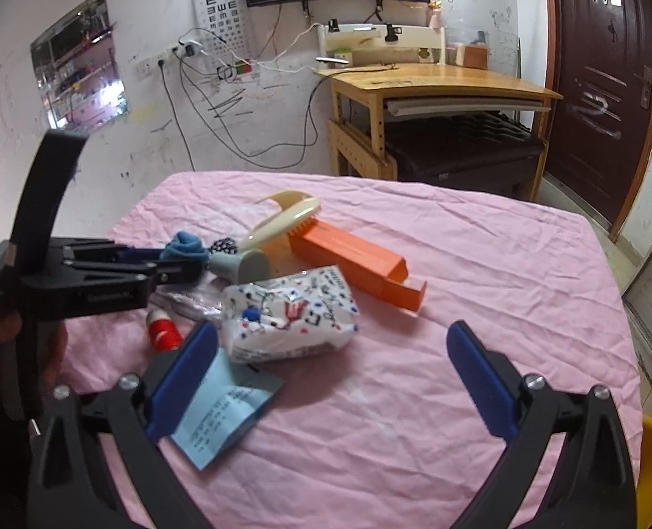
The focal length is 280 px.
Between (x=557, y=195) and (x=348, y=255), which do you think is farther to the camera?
(x=557, y=195)

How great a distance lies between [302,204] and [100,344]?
211 millimetres

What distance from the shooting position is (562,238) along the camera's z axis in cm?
19.2

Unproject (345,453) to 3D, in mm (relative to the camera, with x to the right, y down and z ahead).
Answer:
(9, 95, 117)

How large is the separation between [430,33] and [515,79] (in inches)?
20.85

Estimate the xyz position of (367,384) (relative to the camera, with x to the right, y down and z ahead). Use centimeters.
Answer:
(2.3, 6.6, 14.3)

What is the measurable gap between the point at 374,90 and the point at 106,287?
0.832 meters

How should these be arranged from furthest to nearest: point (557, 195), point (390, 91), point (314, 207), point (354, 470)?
point (557, 195) > point (390, 91) > point (314, 207) > point (354, 470)

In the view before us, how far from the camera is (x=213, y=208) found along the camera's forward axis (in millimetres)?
288

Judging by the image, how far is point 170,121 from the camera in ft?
3.663

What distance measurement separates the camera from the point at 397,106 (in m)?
0.787

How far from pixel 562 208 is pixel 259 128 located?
1907mm

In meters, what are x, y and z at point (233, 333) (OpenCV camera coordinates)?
(-0.050, 0.038, 0.144)

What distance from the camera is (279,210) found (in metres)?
0.267

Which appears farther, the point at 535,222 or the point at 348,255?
the point at 535,222

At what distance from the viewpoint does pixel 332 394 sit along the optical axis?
5.54 inches

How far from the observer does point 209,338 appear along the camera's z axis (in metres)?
0.103

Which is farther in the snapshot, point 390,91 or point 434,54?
point 434,54

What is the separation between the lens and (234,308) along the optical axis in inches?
6.40

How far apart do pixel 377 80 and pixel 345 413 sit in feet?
3.152

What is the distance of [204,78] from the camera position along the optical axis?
1.031 metres

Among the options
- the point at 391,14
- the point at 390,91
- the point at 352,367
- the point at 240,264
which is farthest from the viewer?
the point at 391,14

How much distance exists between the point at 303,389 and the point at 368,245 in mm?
101
